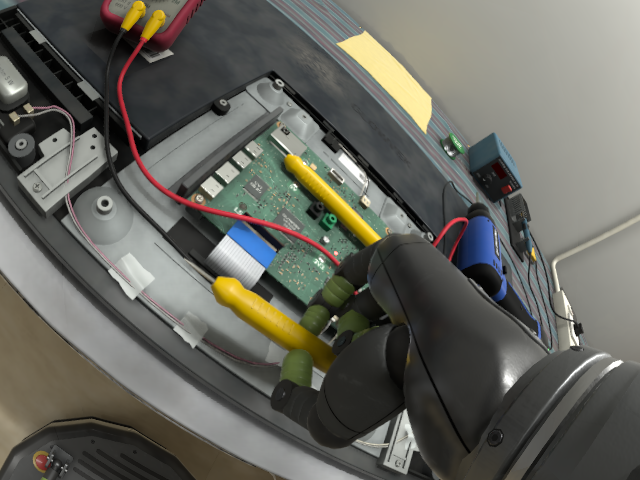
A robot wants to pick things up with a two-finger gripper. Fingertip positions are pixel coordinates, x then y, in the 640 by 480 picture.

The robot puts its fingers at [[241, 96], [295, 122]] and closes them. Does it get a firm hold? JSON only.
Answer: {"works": false, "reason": "misses"}

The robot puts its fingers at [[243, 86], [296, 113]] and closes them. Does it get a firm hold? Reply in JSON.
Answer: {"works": false, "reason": "slips"}

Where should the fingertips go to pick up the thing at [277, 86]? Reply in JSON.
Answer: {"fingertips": [[270, 77], [273, 111]]}

